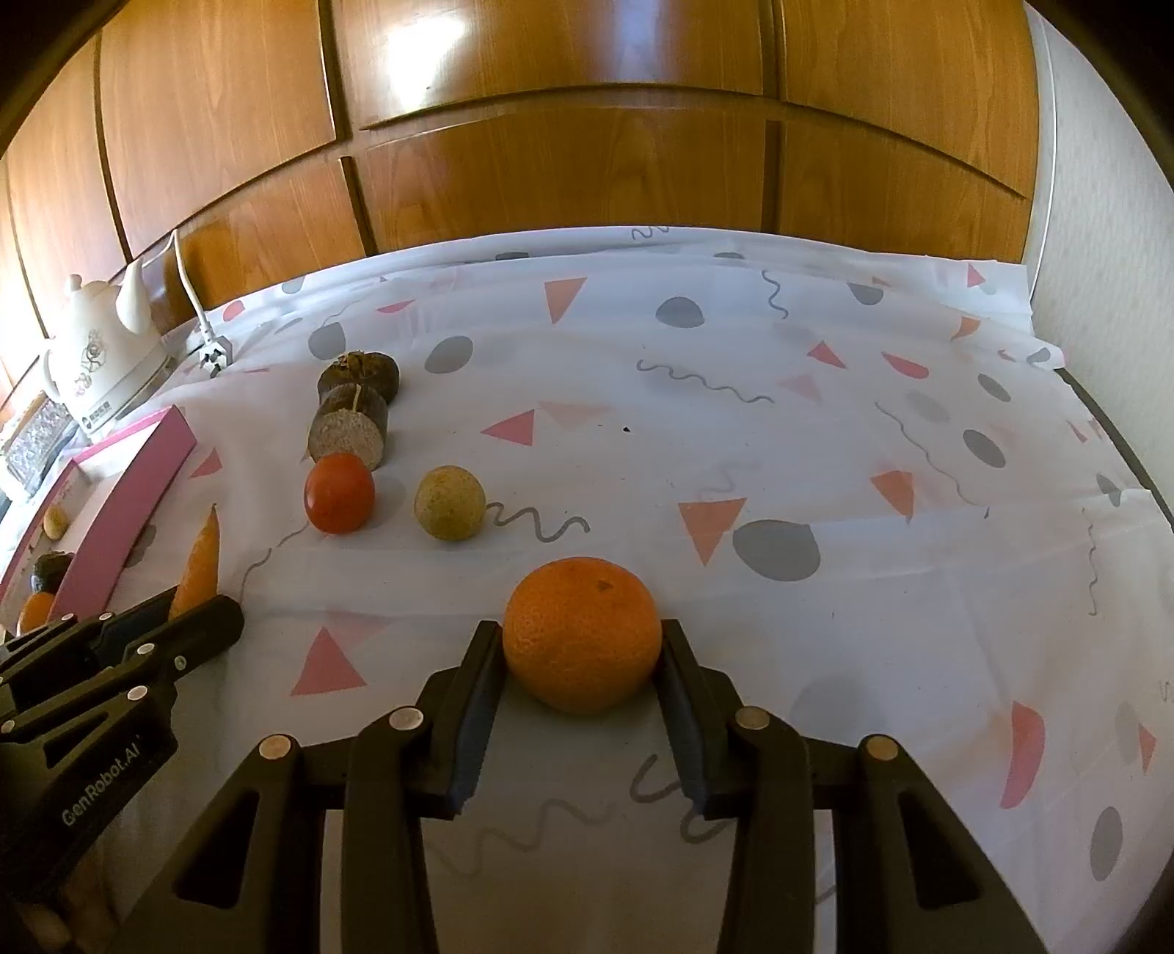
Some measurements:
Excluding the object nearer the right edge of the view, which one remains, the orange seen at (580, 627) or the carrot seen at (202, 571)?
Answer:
the carrot
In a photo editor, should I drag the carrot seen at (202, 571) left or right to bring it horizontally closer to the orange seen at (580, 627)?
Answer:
right
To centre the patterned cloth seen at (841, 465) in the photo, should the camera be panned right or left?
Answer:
right
